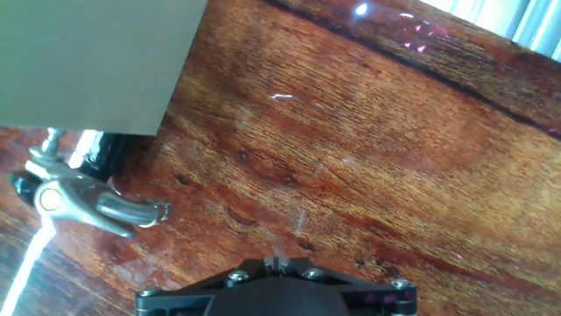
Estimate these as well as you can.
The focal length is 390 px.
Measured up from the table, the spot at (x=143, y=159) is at 0.0 in.
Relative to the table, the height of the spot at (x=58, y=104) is 6.5 in.
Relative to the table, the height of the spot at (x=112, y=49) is 5.0 in.
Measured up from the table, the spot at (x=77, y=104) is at 5.7 in.
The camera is 16.0 in above the table.
